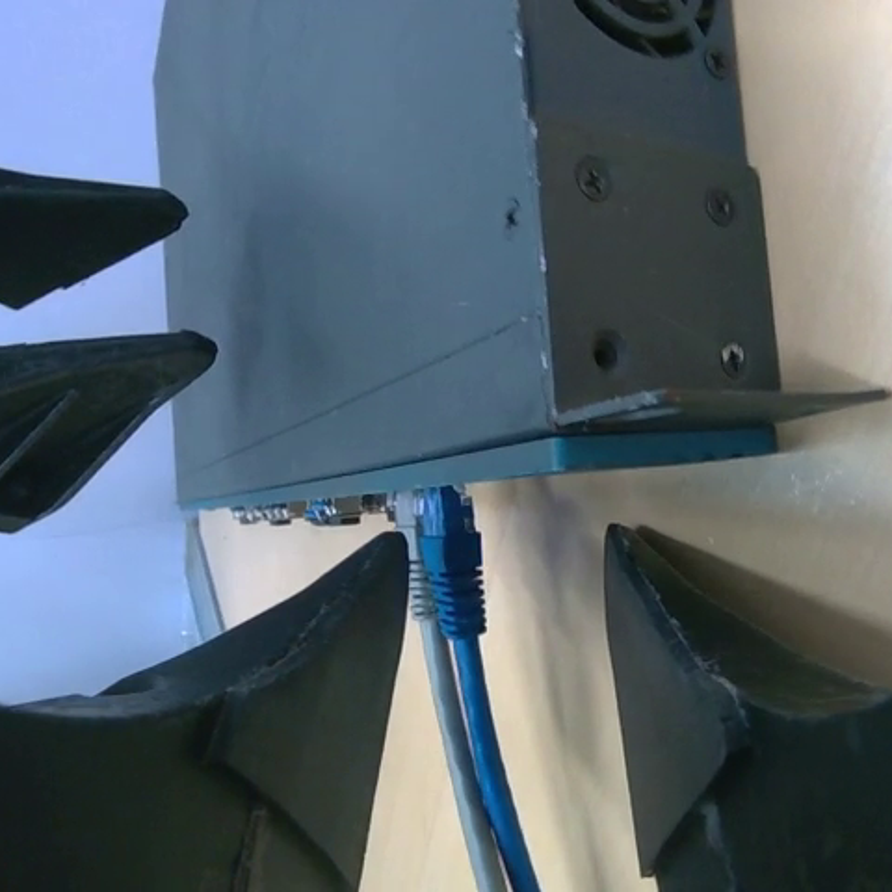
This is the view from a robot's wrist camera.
Does the metal mounting ear at (x=751, y=400) appear to the left or to the right of the grey plug at (x=419, y=558) in the frame?

Right

Would a robot that picked up the metal mounting ear at (x=751, y=400) and carried it to the blue plug at (x=459, y=558) need to move it farther from the camera or closer to the camera?

Farther

vertically in the picture, does the blue plug at (x=459, y=558) go down or up to reach the metal mounting ear at (x=751, y=400)?

Up

Pretend the robot grabs the blue plug at (x=459, y=558) and brings it to the metal mounting ear at (x=751, y=400). Does the gripper carry it left or right in the frame?

Right

Taking the grey plug at (x=419, y=558) as the starting point, is the metal mounting ear at (x=751, y=400) up or down in the frame?

Up

Which way does the metal mounting ear at (x=751, y=400) need to move relative to the camera to reach the grey plug at (x=419, y=558), farther or closer?

Farther

